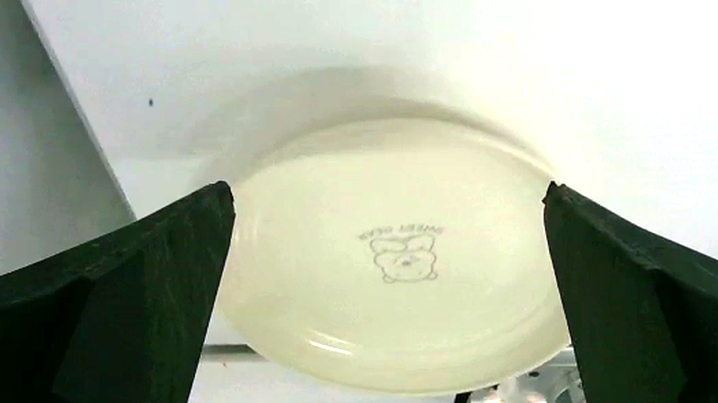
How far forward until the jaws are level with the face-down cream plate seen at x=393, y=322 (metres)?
0.035

